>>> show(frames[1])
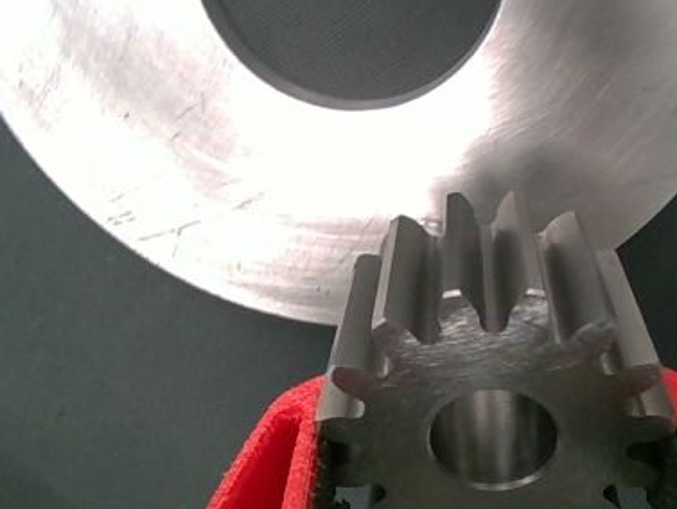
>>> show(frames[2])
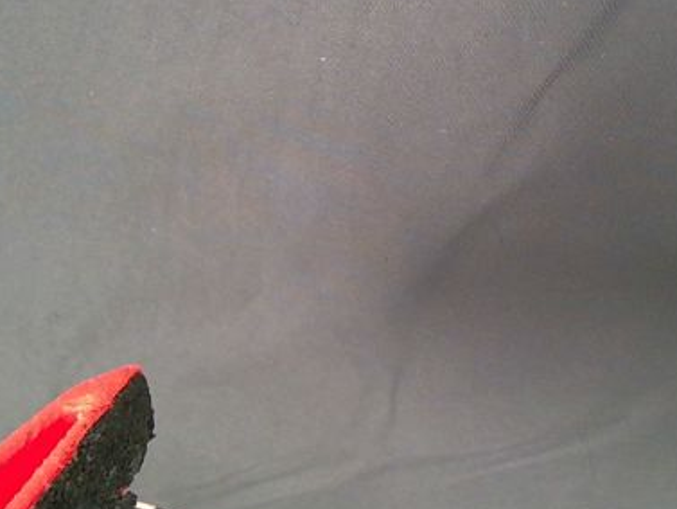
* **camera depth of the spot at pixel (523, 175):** 20.1 cm
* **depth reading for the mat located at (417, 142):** 20.3 cm
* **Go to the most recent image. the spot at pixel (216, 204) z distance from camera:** 22.3 cm
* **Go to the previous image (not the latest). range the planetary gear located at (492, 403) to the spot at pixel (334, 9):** 6.9 cm
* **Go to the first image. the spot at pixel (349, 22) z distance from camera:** 11.5 cm
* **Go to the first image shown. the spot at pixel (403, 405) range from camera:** 7.8 cm
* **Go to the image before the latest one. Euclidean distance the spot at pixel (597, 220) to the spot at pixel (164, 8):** 8.1 cm
